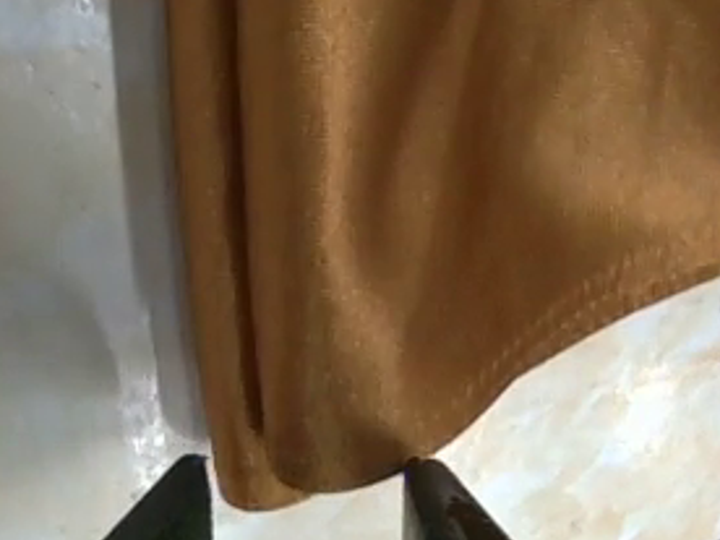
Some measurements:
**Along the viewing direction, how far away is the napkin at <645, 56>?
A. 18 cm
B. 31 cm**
A. 18 cm

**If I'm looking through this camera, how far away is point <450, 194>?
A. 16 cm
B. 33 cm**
A. 16 cm

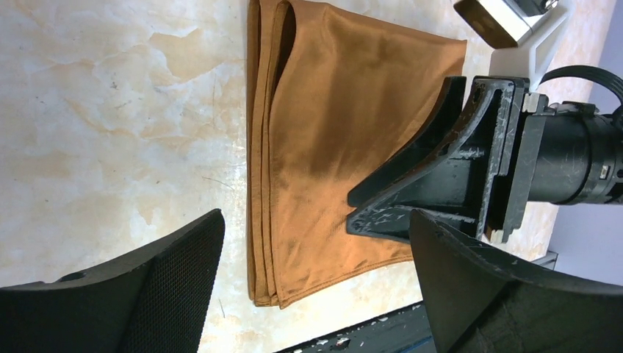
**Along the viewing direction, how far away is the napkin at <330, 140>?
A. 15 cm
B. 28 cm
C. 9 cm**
B. 28 cm

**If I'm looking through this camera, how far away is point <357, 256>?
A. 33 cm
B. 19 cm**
A. 33 cm

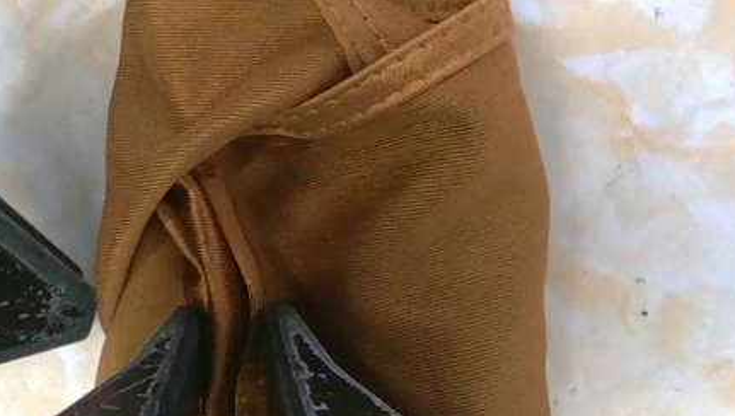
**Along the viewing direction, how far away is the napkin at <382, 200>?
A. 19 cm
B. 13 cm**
B. 13 cm

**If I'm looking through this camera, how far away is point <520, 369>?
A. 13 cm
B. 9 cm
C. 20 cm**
A. 13 cm

